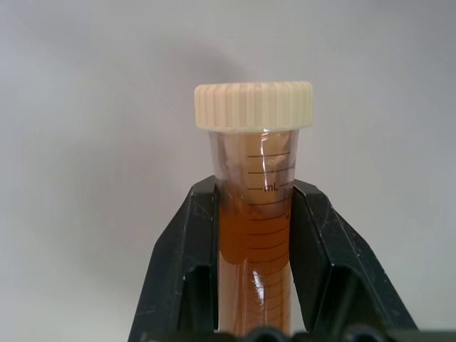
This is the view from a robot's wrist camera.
If you measured the cream screw cap with a tape, what would you get along its longest side?
Around 32 mm long.
For my lab report, what is the width of the cream screw cap?
About 12 mm, judging by the image.
